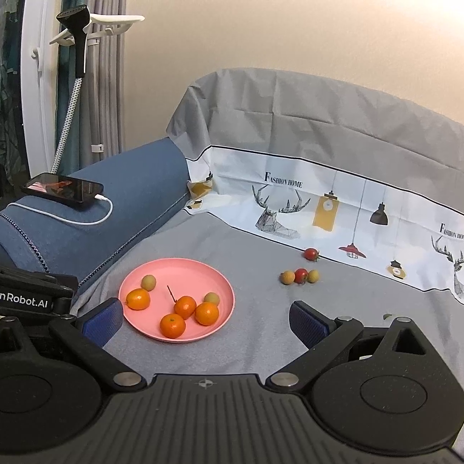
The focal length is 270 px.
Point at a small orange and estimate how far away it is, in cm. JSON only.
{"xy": [172, 324], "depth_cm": 38.5}
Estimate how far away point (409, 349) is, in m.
0.067
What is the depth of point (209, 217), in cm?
71.0
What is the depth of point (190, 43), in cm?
83.9
